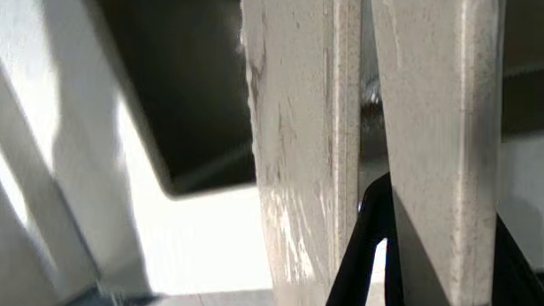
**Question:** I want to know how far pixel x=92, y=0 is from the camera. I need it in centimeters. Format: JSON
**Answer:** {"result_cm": 58.6}

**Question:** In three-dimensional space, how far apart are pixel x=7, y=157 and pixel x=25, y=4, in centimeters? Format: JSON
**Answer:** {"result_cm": 16.2}

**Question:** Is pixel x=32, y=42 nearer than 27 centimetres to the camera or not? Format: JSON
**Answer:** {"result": false}

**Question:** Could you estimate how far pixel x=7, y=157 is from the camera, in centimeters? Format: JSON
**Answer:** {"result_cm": 66.7}

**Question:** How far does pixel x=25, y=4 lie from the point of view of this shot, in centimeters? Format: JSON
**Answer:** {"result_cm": 62.8}

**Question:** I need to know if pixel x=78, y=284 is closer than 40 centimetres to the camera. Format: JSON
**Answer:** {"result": false}

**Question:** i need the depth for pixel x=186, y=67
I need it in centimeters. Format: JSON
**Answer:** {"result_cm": 62.9}

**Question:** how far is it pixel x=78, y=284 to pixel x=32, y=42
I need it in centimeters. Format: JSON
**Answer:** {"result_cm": 26.3}

